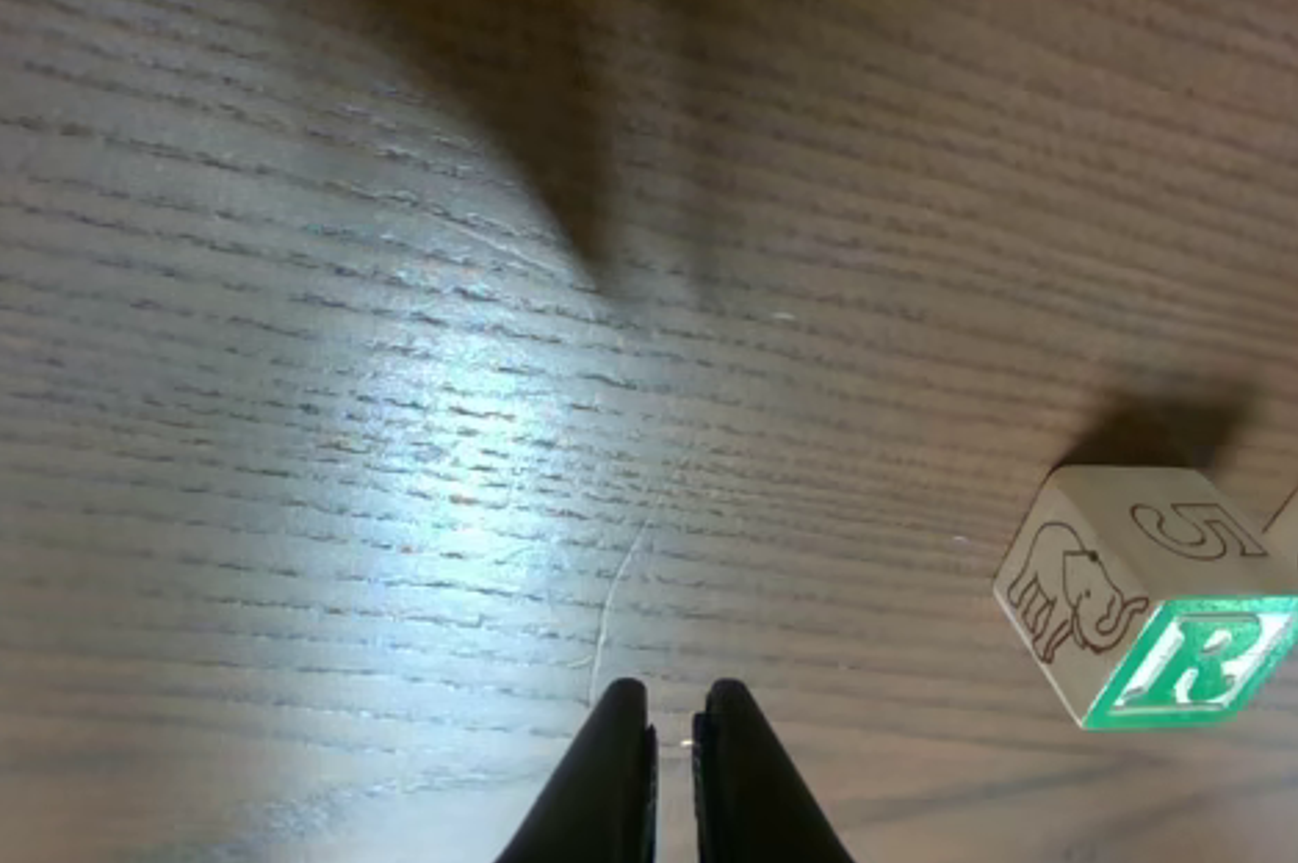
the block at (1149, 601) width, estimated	0.046 m
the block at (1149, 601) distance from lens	0.127 m
